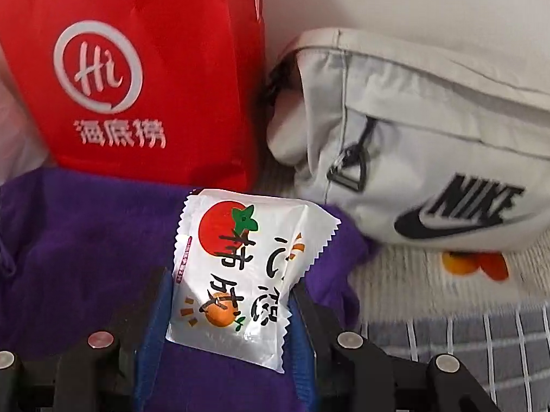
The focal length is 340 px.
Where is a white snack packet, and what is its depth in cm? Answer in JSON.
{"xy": [244, 249], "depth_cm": 11.2}
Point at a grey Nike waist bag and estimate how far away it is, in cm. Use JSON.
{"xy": [436, 147], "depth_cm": 21.2}
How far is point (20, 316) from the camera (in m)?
0.254
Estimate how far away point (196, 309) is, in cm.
10.9
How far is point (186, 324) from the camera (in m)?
0.109
